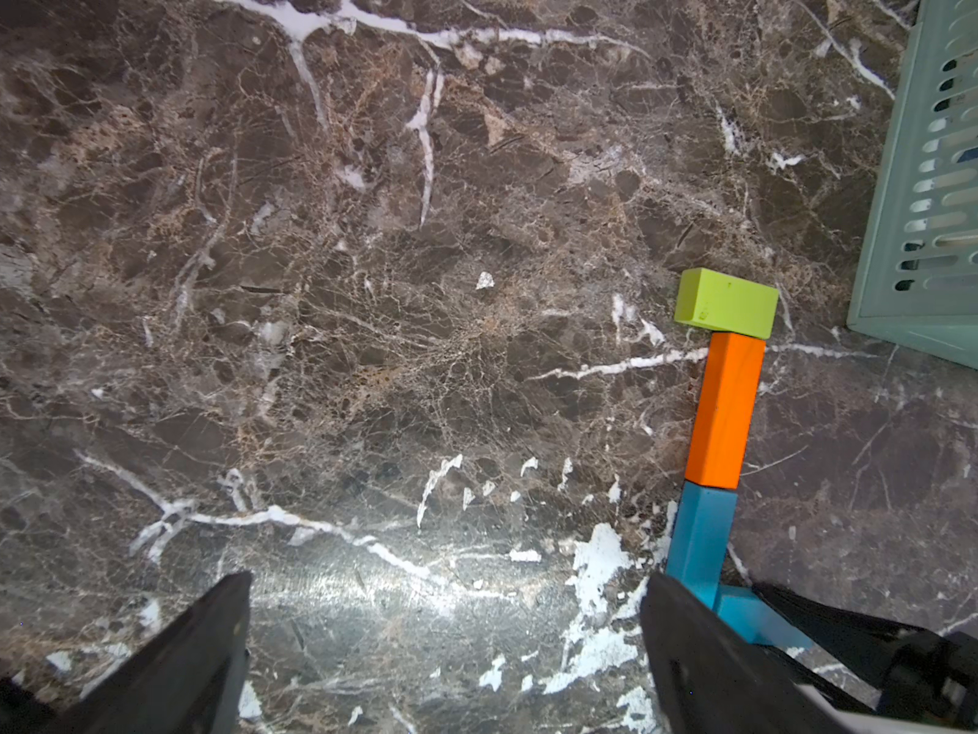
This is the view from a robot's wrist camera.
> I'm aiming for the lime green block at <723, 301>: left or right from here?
right
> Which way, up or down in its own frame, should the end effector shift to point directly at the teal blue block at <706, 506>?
down
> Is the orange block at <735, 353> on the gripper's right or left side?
right
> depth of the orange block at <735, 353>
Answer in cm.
25.1cm
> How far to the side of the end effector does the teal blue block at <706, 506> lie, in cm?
16.1cm to the right
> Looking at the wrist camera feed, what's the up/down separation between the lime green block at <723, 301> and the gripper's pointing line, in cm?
1.0cm up
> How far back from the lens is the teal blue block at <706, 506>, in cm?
25.5cm
